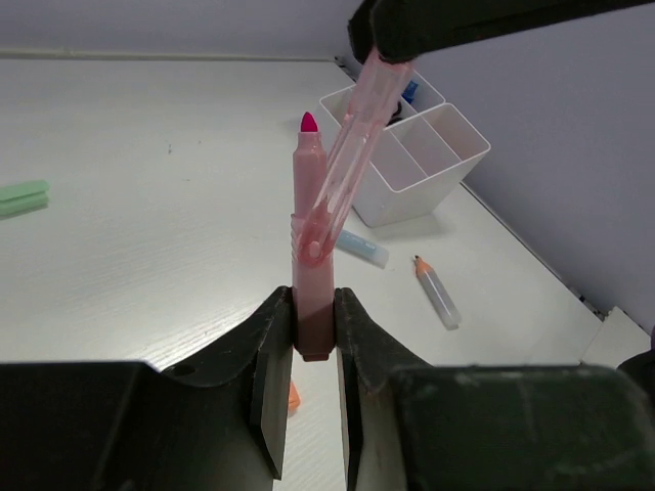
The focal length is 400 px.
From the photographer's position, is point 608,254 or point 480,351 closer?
point 480,351

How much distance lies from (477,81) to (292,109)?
1.096ft

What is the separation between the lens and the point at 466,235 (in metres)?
0.619

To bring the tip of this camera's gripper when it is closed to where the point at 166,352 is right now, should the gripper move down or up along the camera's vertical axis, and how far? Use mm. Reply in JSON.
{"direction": "down", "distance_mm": 68}

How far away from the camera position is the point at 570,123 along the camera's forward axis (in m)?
0.622

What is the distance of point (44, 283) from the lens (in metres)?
0.326

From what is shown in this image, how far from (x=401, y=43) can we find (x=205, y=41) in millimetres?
674

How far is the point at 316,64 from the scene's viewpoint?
0.799m

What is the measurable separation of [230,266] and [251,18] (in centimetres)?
49.5

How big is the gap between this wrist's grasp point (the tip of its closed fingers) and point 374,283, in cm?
33.2

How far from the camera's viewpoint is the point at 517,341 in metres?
0.511

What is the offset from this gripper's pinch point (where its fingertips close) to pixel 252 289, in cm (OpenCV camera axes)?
(-7.3, 2.3, 25.3)

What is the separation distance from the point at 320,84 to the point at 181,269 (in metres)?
0.508

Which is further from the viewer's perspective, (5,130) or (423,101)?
(423,101)

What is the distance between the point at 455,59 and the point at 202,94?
0.452 metres

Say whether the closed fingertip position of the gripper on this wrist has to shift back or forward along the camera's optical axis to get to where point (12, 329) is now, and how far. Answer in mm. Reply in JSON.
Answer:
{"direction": "forward", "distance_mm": 147}

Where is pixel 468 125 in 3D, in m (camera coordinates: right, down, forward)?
(0.188, -0.172, 0.545)

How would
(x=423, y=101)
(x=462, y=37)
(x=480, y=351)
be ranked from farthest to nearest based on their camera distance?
(x=423, y=101), (x=480, y=351), (x=462, y=37)

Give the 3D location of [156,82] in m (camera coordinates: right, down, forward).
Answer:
(-0.245, -0.238, 0.558)

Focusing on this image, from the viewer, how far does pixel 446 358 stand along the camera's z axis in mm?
446

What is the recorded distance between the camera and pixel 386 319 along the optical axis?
0.448 m

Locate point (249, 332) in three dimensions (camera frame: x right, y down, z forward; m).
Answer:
(-0.020, 0.020, 0.098)

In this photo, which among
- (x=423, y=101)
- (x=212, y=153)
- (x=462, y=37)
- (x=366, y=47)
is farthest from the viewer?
(x=423, y=101)

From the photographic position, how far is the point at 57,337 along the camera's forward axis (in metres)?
0.305

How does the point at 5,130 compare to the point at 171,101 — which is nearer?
the point at 5,130

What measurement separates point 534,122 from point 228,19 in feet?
1.751

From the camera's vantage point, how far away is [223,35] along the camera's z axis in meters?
0.672
